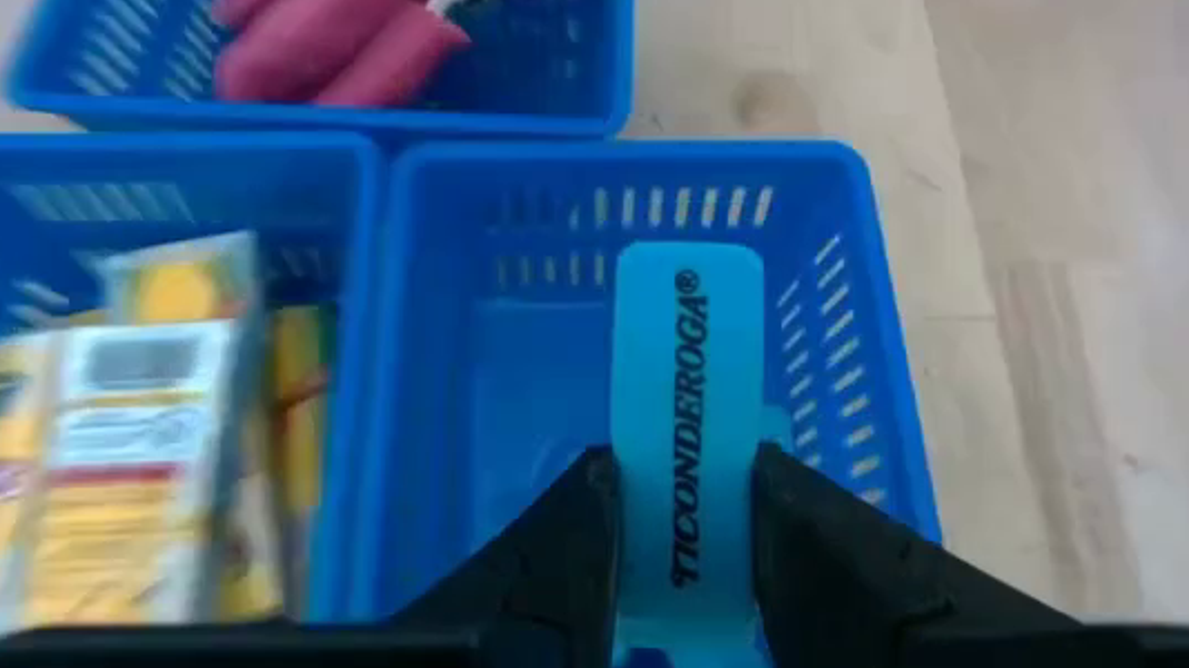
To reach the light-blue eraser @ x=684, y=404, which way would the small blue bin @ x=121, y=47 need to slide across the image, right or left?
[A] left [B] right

B

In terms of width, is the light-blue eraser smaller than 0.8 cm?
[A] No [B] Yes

A

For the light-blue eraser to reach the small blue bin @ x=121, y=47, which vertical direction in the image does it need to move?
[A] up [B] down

A

